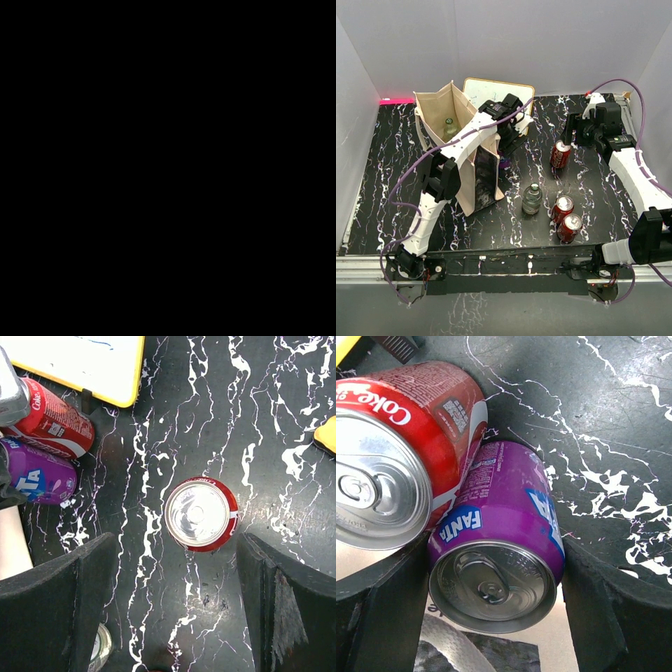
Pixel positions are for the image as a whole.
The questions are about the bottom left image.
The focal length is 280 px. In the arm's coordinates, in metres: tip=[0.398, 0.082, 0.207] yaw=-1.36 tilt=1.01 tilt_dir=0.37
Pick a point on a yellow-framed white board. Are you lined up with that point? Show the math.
Yellow-framed white board: at (71, 364)
Spot straight below the gripper: (200, 537)
Error right in the picture ≈ -0.177 m
Error up in the picture ≈ 0.219 m
Picture right, in the arm's axes = (cos(yaw), sin(yaw)) = (cos(-1.36), sin(-1.36)) = (0.209, -0.978)
Picture up, in the arm's axes = (-sin(yaw), cos(yaw)) = (0.978, 0.209)
Move = error right × picture right + error up × picture up = -0.177 × (0.209, -0.978) + 0.219 × (0.978, 0.209) = (0.177, 0.219) m
Target = tip + move = (0.398, 0.082) + (0.177, 0.219) = (0.575, 0.301) m
Distance to move = √(0.177² + 0.219²) = 0.282 m
Lined up (within 0.02 m)? 0.282 ≥ 0.02, so no
